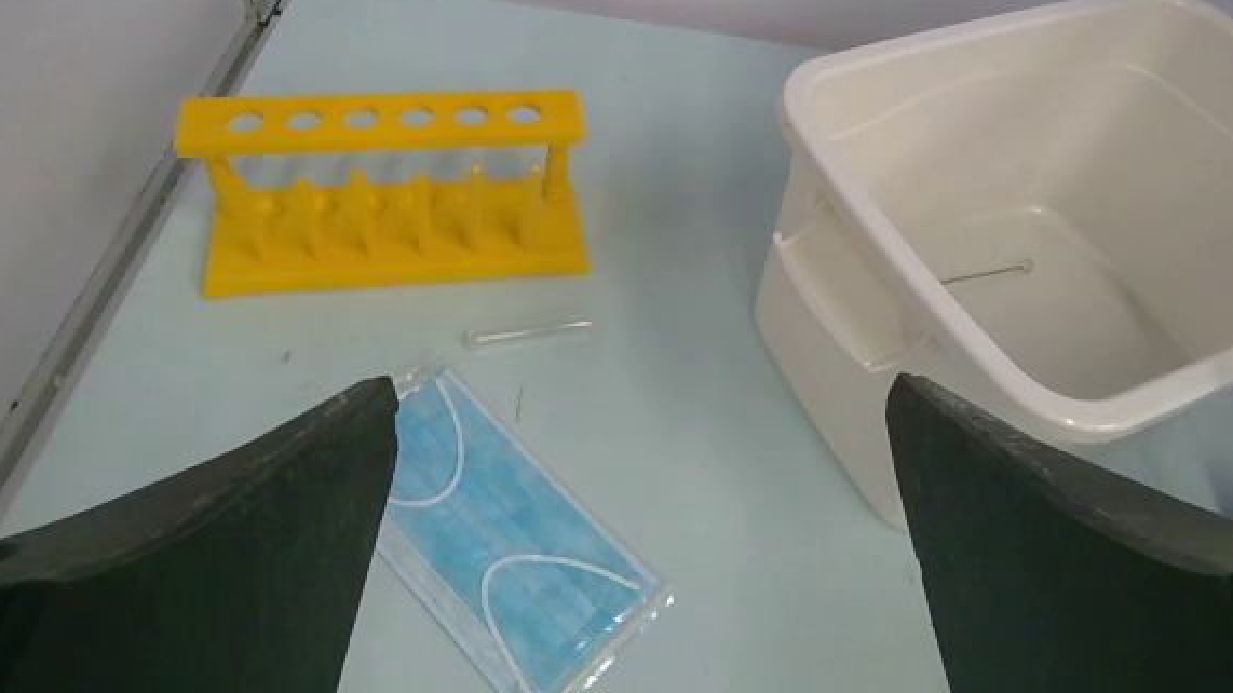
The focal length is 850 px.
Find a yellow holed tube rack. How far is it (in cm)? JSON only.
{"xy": [357, 232], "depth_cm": 53.7}
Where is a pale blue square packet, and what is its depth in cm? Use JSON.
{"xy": [530, 586], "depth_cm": 43.2}
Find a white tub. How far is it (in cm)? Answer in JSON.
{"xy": [1121, 143], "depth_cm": 58.5}
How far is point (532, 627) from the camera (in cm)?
42.0
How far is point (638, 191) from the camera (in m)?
0.609
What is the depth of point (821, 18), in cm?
71.9
